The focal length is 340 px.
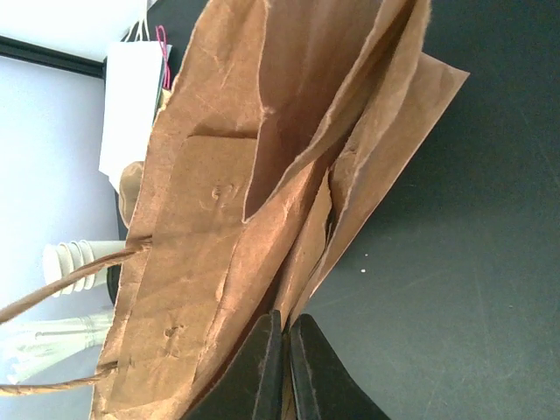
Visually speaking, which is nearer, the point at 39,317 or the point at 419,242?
the point at 419,242

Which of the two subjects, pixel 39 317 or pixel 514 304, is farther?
pixel 39 317

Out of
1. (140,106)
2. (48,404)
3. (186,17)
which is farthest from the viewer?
(48,404)

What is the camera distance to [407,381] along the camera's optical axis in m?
0.332

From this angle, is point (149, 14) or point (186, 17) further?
point (149, 14)

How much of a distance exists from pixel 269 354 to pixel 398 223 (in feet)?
0.939

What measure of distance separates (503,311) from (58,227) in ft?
2.697

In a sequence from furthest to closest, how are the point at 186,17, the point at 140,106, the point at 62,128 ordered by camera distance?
1. the point at 62,128
2. the point at 140,106
3. the point at 186,17

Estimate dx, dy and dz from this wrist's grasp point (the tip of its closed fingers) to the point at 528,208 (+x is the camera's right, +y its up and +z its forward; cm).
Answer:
(19.1, 3.5, 16.5)

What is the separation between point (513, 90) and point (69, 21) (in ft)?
2.550

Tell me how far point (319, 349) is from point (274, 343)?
0.010 m

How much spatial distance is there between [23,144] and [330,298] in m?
0.731

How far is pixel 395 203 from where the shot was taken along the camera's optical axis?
33.3 centimetres

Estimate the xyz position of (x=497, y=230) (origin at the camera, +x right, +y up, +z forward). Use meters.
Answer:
(0.179, -0.016, 0.275)

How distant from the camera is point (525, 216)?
0.262 metres

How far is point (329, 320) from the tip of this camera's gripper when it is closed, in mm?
315

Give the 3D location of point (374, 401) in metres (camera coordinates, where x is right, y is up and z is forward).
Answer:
(0.103, -0.199, 0.355)

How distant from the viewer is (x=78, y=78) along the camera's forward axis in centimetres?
81.9

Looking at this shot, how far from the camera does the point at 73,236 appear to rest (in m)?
0.772

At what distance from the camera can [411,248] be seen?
32.3 centimetres

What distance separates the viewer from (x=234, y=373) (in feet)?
0.208

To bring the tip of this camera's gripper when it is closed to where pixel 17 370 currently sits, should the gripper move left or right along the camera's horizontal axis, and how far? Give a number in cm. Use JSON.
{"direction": "left", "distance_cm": 40.1}

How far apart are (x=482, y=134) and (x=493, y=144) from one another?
12 millimetres

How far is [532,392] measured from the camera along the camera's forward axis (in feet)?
0.866

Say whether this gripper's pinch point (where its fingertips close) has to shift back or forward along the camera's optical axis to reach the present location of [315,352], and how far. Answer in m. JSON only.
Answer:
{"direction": "back", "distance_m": 0.025}

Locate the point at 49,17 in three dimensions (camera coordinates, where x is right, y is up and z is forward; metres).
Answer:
(-0.440, 0.374, 0.656)

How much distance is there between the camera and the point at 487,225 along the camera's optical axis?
0.279 metres
